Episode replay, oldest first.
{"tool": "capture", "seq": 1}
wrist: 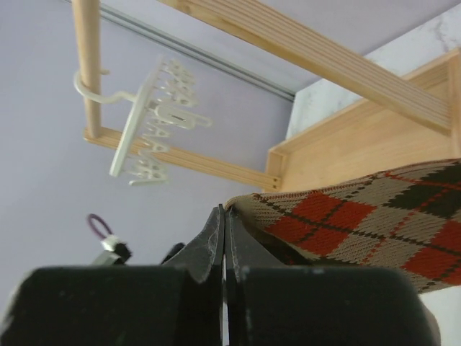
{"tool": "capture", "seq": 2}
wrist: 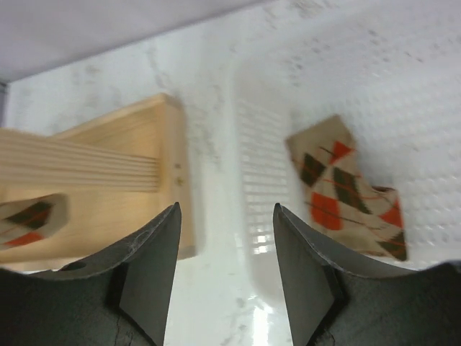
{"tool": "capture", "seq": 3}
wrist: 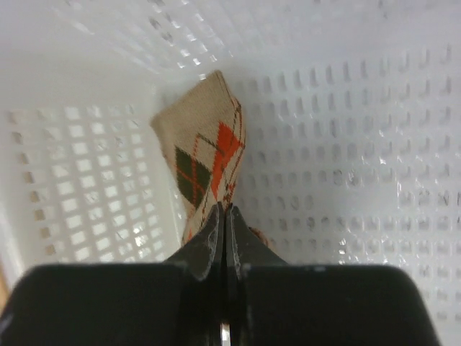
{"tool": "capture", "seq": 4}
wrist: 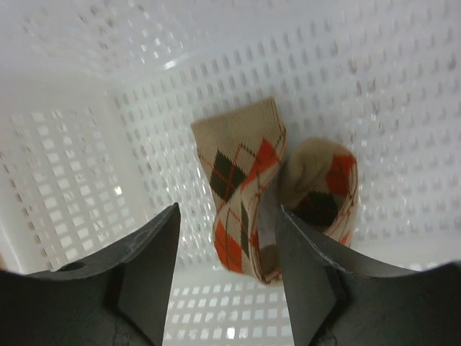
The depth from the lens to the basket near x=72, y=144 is 22.3 centimetres.
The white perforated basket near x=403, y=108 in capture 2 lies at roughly 31.1 centimetres from the camera.
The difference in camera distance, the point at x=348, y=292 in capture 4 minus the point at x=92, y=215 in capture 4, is -16.9 centimetres.
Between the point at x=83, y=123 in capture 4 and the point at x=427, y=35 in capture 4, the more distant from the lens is the point at x=83, y=123 in capture 4.
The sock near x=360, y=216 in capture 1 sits 15.1 centimetres from the camera.
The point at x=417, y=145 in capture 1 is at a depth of 50.0 centimetres.
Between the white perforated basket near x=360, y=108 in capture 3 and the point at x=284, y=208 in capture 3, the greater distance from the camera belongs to the point at x=284, y=208 in capture 3.
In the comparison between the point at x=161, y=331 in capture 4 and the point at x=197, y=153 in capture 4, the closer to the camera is the point at x=161, y=331 in capture 4.
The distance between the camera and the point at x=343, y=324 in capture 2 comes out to 6.3 centimetres.
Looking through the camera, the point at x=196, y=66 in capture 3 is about 19.7 centimetres away.
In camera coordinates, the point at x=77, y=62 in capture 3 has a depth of 16.1 centimetres.
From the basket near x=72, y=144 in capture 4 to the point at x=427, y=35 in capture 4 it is 26.6 centimetres.
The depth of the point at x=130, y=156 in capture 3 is 19.7 centimetres.
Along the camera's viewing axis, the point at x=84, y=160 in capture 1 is 79.8 centimetres out.
